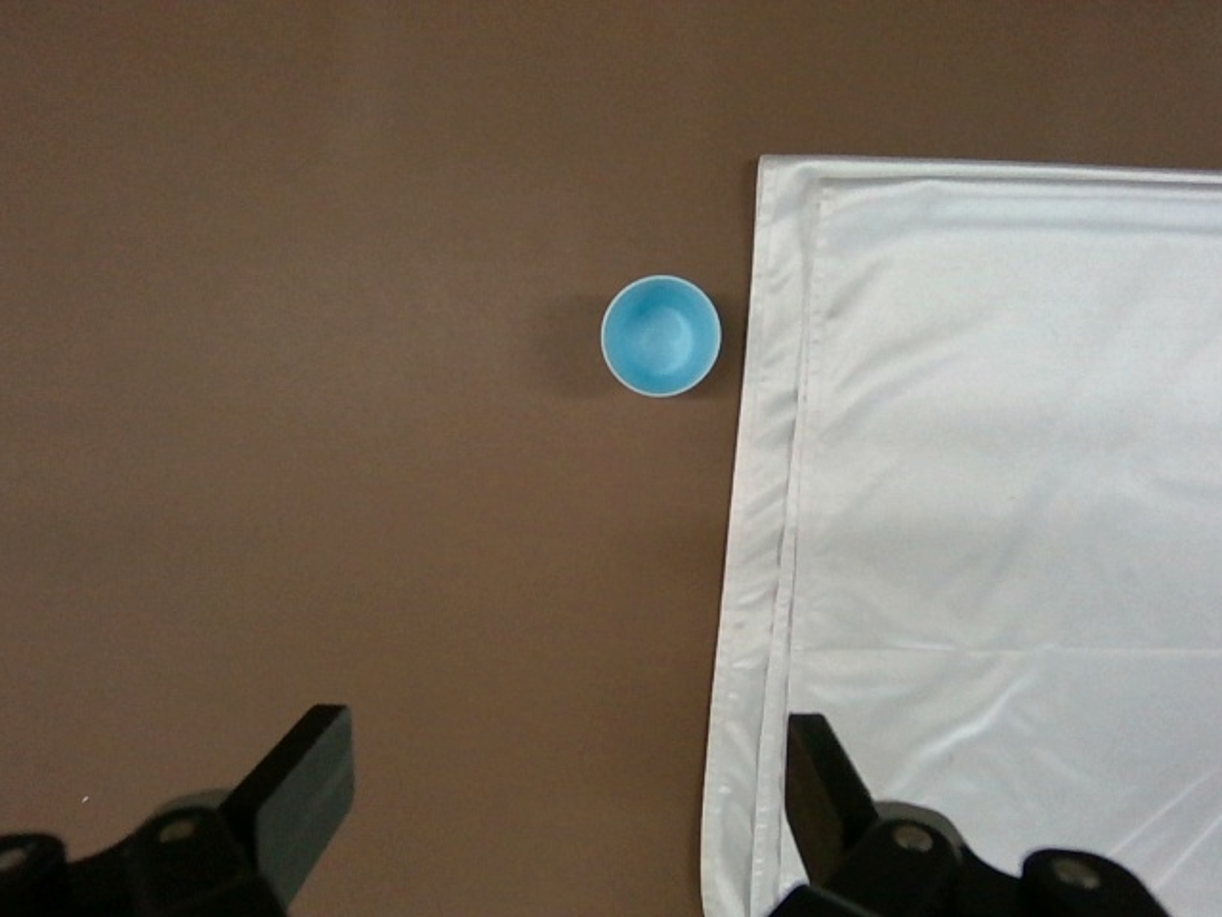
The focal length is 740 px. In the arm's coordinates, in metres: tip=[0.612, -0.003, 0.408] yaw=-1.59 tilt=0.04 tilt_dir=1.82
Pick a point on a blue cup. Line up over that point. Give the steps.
Blue cup: pixel (659, 323)
Going straight down, the gripper lands at: (623, 495)
Error right in the picture ≈ 0.029 m
Error up in the picture ≈ 0.129 m
Picture right, in the arm's axes = (cos(yaw), sin(yaw)) = (cos(-1.59), sin(-1.59)) = (-0.019, -1.000)
Picture up, in the arm's axes = (-sin(yaw), cos(yaw)) = (1.000, -0.019)
Move = error right * picture right + error up * picture up = 0.029 * (-0.019, -1.000) + 0.129 * (1.000, -0.019) = (0.128, -0.031) m
Target = tip + move = (0.612, -0.003) + (0.128, -0.031) = (0.740, -0.034) m
Length of the move = sqrt(0.128^2 + (-0.031)^2) = 0.132 m
Lined up before the move (within 0.02 m)? 0.132 >= 0.02, so no
